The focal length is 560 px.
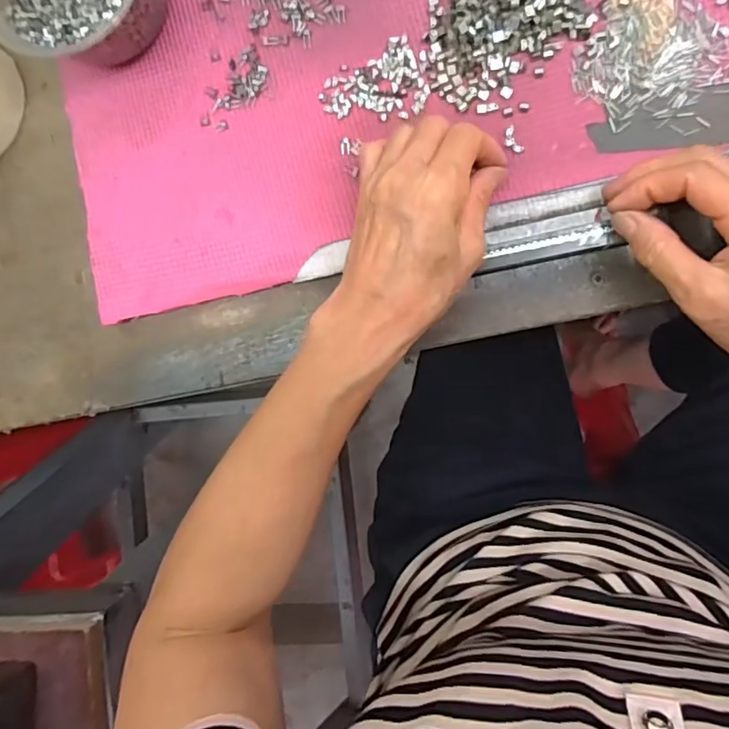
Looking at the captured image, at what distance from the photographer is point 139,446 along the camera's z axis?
3.422 feet

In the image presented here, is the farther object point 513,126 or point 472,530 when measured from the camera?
point 472,530

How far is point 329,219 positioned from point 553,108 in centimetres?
15.4

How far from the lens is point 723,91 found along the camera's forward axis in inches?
11.38

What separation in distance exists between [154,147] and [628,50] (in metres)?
0.309

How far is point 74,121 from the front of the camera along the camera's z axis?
0.385 metres

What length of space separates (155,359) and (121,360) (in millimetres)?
26

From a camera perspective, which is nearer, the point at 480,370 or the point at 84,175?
the point at 84,175

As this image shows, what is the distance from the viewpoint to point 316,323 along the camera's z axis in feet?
0.980

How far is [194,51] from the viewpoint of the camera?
36.0 cm

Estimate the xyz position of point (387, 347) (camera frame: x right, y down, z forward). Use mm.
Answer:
(13, -10, 286)

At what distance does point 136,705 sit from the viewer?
31.0cm

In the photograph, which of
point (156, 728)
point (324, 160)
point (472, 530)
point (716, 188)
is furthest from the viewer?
point (472, 530)

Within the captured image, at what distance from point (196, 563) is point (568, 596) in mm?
225

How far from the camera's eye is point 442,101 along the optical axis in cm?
32.6

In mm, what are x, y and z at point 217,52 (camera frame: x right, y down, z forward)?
(-99, -211, 358)

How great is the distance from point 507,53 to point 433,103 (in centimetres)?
5.3

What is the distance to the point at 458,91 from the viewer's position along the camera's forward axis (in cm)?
32.2

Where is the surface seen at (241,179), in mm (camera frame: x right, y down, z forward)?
(-81, -125, 362)

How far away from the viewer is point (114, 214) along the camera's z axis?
0.382 metres

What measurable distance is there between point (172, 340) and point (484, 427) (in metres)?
0.296

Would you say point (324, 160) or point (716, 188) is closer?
point (716, 188)

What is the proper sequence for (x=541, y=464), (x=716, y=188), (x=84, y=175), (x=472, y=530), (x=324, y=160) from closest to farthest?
(x=716, y=188) → (x=324, y=160) → (x=84, y=175) → (x=472, y=530) → (x=541, y=464)
